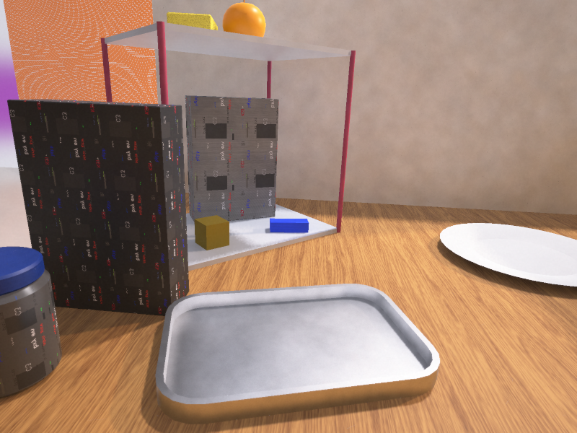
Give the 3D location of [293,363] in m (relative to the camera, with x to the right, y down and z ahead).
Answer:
(0.005, 0.135, 0.357)

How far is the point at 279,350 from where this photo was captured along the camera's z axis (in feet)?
1.23

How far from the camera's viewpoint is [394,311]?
428 millimetres

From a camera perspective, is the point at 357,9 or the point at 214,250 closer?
the point at 214,250

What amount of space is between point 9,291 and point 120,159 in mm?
150

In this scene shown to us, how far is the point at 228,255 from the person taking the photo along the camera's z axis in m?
0.58

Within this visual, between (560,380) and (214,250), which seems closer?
(560,380)

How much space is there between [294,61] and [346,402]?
2.366 feet

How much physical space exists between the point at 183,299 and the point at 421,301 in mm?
286

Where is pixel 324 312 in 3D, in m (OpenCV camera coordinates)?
(0.042, 0.109, 0.444)

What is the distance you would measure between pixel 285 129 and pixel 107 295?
1.892 feet

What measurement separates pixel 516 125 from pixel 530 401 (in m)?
0.70

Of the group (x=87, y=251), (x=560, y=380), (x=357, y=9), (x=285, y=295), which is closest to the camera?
(x=560, y=380)

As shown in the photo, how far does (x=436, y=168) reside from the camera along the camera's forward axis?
0.89 m

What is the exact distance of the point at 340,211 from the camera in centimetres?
70.3

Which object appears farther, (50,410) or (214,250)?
(214,250)

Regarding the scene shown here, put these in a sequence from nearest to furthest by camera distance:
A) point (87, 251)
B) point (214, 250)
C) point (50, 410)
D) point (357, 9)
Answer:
point (50, 410) → point (87, 251) → point (214, 250) → point (357, 9)

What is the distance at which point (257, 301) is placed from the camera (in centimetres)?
45.6

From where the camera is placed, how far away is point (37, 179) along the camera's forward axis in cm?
39.4

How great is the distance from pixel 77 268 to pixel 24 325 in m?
0.12

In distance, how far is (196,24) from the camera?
22.10 inches

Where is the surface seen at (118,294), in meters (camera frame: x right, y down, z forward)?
(-0.185, 0.085, 0.425)

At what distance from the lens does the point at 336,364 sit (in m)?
0.36
